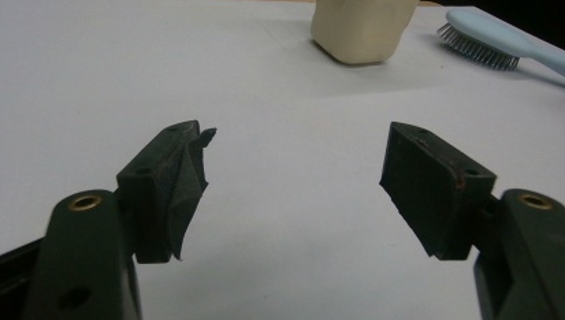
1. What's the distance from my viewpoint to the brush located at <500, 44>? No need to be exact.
That's 0.37 m.
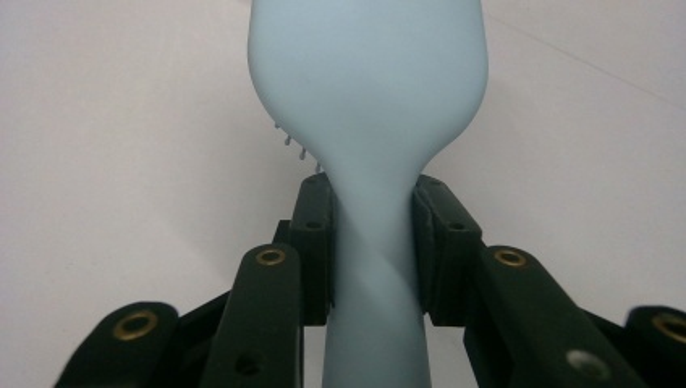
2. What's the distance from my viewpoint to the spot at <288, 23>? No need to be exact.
That's 0.08 m.
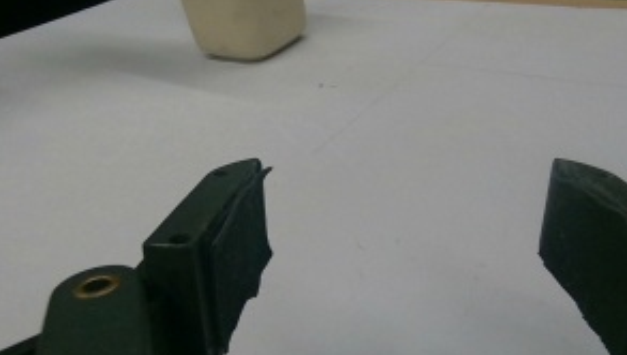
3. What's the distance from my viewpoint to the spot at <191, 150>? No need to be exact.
That's 0.29 m.
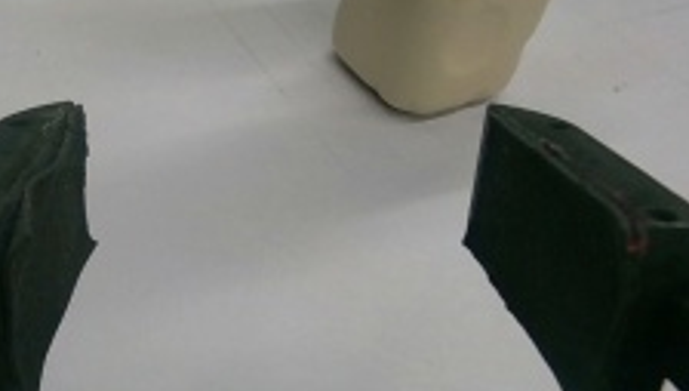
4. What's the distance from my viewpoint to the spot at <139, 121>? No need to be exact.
That's 0.31 m.
